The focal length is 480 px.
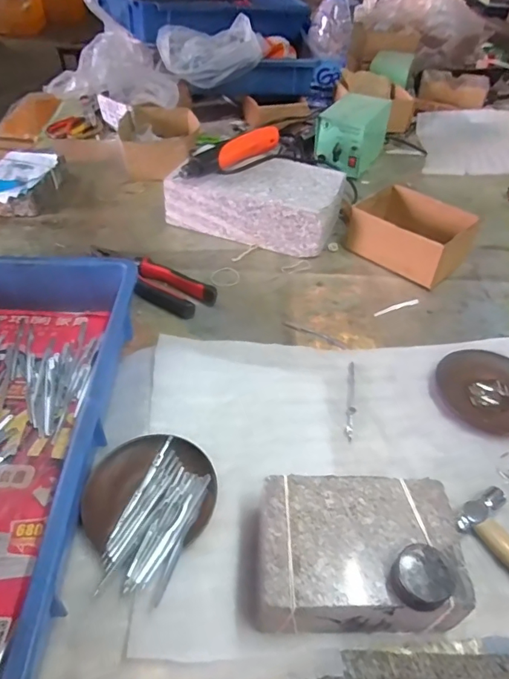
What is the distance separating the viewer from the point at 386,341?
1.974 ft

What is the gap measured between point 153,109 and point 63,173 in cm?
20.8

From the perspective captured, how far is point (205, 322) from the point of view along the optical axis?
0.612m

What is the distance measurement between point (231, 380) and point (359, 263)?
0.305 m

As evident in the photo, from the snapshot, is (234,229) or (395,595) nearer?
(395,595)

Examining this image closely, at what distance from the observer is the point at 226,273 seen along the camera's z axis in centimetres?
68.0

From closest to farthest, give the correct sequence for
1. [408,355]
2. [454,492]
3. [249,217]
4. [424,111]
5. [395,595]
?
[395,595]
[454,492]
[408,355]
[249,217]
[424,111]

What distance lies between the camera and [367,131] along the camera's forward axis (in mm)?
863

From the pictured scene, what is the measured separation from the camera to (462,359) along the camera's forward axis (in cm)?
56.2

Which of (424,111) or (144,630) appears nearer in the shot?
(144,630)

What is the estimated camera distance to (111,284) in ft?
1.896

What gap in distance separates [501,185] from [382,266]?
0.398m

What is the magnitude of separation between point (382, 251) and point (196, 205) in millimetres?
282

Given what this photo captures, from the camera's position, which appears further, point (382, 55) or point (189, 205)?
point (382, 55)

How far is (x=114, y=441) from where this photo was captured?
465 millimetres

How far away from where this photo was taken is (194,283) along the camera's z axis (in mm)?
629

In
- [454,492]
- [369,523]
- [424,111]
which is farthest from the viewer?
[424,111]

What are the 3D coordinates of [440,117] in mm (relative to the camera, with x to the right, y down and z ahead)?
(429, -512, 1109)

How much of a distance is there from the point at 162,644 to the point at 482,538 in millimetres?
277

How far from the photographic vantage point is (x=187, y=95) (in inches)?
39.75

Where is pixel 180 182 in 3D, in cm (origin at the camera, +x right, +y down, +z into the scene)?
(-10.8, -22.9, 70.0)

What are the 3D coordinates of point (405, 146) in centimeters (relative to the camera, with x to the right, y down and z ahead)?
(32.5, -41.6, 103.3)

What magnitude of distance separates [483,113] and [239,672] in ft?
4.026
